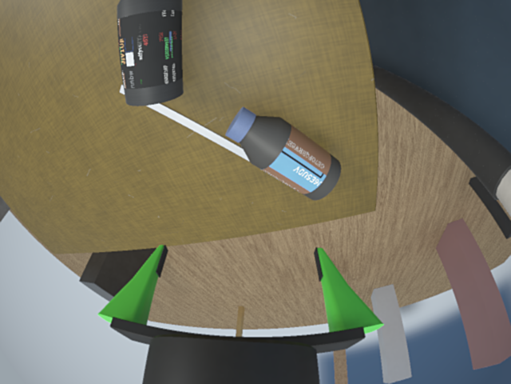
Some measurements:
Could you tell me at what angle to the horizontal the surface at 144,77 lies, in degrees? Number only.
14
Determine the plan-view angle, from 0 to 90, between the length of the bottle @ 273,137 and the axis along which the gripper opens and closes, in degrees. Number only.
34
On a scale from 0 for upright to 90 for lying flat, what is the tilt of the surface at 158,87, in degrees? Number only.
54
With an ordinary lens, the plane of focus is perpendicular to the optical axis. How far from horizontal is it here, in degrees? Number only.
42
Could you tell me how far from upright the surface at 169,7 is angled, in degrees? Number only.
27
